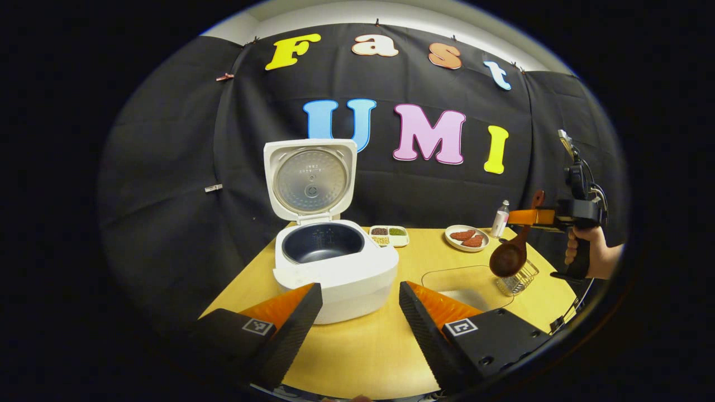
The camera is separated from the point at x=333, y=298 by 0.26 metres.
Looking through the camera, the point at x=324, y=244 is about 0.55 metres away.
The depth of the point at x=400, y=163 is 0.77 metres.
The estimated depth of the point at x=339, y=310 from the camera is 0.28 metres.
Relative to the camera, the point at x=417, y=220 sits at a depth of 0.86 metres.
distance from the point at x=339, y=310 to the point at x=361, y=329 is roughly 0.10 metres
